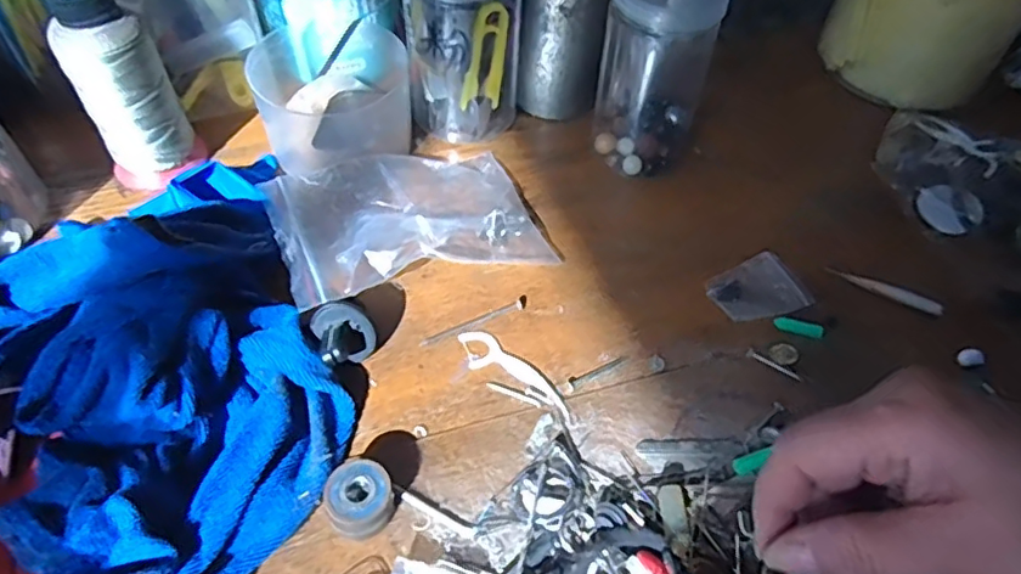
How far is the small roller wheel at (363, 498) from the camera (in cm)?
31.1
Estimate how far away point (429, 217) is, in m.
0.394
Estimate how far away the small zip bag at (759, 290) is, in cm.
39.8
